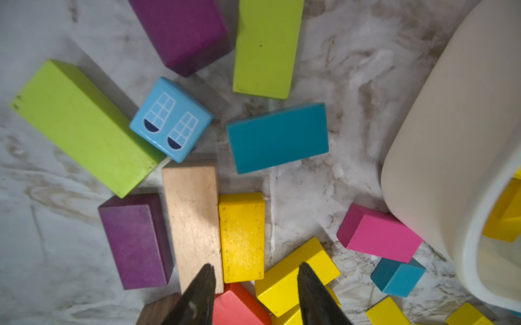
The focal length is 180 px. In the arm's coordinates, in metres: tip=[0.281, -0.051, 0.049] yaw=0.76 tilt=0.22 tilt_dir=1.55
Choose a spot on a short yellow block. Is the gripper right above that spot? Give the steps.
Short yellow block: pixel (384, 314)
Going straight down, the gripper lands at: (251, 239)
Error right in the picture ≈ 0.123 m
Error up in the picture ≈ -0.094 m
Picture right, in the arm's axes = (cos(yaw), sin(yaw)) = (cos(0.76), sin(0.76)) = (0.725, 0.689)
Picture up, in the arm's axes = (-sin(yaw), cos(yaw)) = (-0.689, 0.725)
Move = error right × picture right + error up × picture up = 0.123 × (0.725, 0.689) + (-0.094) × (-0.689, 0.725) = (0.154, 0.017) m
New position = tip + move = (0.281, -0.051) + (0.154, 0.017) = (0.435, -0.034) m
Distance to move = √(0.154² + 0.017²) = 0.155 m
Lined up (within 0.02 m)? 0.155 ≥ 0.02, so no
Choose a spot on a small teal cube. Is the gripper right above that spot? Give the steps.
Small teal cube: pixel (171, 120)
Going straight down, the gripper lands at: (251, 239)
Error right in the picture ≈ -0.038 m
Error up in the picture ≈ 0.072 m
Picture right, in the arm's axes = (cos(yaw), sin(yaw)) = (cos(0.76), sin(0.76)) = (0.725, 0.689)
Picture up, in the arm's axes = (-sin(yaw), cos(yaw)) = (-0.689, 0.725)
Move = error right × picture right + error up × picture up = -0.038 × (0.725, 0.689) + 0.072 × (-0.689, 0.725) = (-0.077, 0.026) m
New position = tip + move = (0.281, -0.051) + (-0.077, 0.026) = (0.204, -0.025) m
Distance to move = √((-0.077)² + 0.026²) = 0.081 m
Lined up (within 0.02 m)? 0.081 ≥ 0.02, so no
